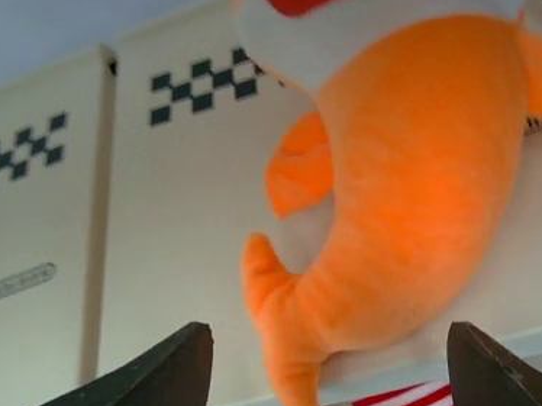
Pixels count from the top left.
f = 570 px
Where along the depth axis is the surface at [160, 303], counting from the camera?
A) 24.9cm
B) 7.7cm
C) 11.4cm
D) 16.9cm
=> A)
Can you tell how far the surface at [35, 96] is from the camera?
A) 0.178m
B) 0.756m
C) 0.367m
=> C)
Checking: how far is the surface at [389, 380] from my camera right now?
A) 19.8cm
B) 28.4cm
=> A)
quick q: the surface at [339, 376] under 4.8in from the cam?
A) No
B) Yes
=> A)
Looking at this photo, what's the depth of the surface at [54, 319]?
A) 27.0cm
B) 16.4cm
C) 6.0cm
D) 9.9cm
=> A)
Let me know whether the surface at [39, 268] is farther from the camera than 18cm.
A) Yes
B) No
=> A)
